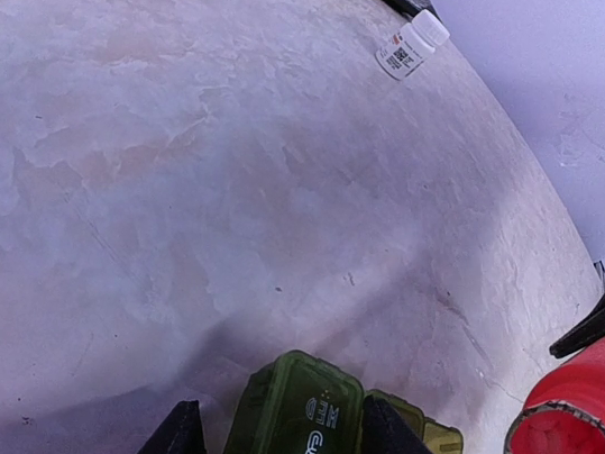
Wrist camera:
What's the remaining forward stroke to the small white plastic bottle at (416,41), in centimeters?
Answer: 24.3
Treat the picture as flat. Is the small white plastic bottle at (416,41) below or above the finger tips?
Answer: above
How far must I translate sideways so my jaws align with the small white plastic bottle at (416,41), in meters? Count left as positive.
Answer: -0.108
